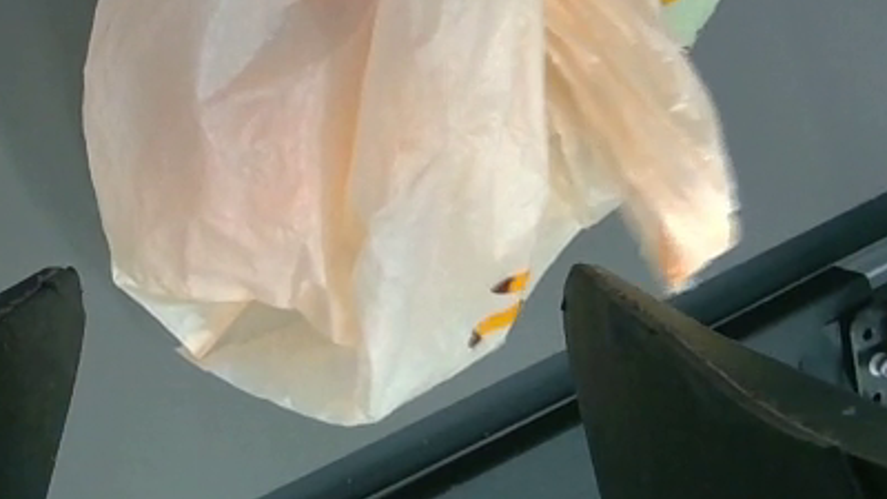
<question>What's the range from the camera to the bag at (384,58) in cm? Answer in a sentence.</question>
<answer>The bag sits about 20.0 cm away.</answer>
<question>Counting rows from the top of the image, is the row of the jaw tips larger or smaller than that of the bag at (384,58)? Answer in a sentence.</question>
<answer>The row number is larger for the jaw tips.</answer>
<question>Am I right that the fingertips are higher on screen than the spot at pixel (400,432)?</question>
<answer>Yes.</answer>
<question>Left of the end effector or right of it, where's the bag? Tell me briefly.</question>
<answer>Right!</answer>
